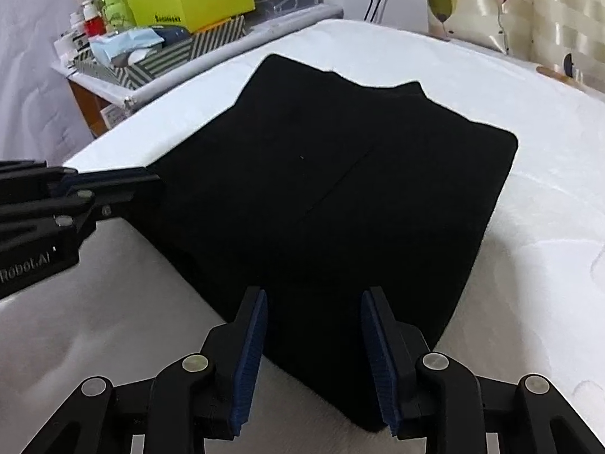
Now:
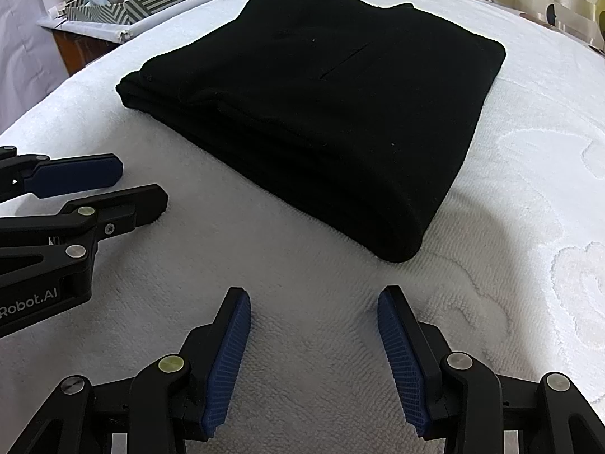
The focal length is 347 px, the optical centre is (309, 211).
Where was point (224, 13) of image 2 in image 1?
[223, 93]
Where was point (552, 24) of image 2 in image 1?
[569, 76]
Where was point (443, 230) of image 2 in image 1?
hidden
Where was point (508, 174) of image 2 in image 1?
[503, 313]
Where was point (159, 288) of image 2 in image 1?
hidden
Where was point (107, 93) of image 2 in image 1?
hidden
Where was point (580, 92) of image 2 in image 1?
[598, 175]
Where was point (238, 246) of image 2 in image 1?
hidden
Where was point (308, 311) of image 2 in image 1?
out of view
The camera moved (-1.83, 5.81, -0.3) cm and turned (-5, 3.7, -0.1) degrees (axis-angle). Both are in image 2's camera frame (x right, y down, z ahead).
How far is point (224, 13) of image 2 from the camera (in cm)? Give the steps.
In image 1: (223, 93)
Lens distortion: too large to triangulate
Depth by eye ≈ 33.0 cm
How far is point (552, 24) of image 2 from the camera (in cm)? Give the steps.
In image 1: (569, 76)
Lens distortion: too large to triangulate
Depth by eye ≈ 37.6 cm
